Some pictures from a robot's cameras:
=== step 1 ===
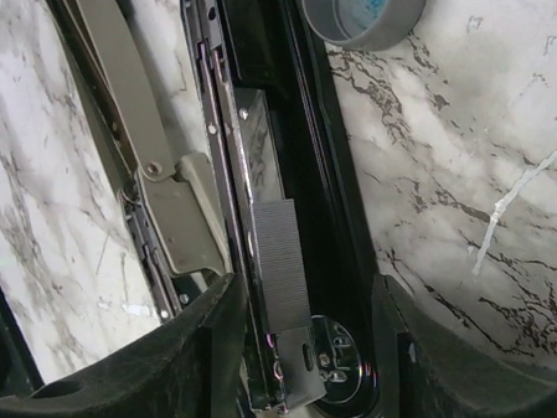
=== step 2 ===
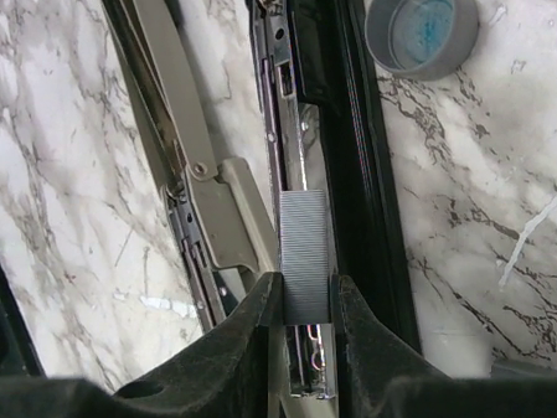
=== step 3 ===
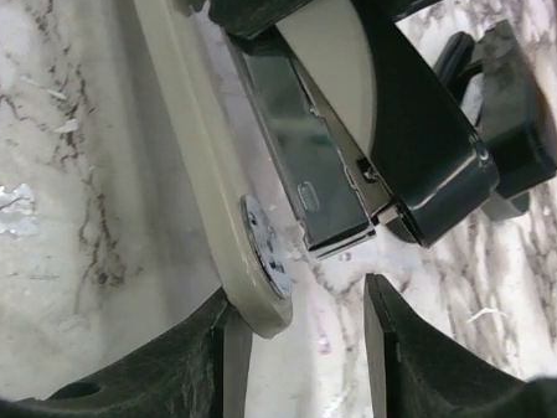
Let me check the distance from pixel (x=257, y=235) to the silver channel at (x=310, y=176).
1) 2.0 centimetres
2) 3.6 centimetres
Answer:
1
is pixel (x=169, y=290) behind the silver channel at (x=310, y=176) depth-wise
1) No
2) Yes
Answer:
2
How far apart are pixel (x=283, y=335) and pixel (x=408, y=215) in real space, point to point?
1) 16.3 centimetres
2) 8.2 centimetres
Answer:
2
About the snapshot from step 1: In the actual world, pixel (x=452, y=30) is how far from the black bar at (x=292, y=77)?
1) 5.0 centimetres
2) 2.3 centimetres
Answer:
1
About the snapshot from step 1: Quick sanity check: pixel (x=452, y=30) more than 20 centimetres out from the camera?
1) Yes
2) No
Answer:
2
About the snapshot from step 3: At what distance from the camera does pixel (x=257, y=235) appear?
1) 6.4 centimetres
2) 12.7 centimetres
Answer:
2
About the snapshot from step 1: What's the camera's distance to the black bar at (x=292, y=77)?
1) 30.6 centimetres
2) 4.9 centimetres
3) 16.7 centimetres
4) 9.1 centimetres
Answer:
3
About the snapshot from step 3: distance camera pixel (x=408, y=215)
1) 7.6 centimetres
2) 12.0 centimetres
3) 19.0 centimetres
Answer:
2
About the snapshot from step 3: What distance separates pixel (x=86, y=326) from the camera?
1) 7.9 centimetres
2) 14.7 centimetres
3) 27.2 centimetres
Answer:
2
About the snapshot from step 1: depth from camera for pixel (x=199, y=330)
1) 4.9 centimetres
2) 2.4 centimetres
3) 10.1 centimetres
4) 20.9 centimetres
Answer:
3
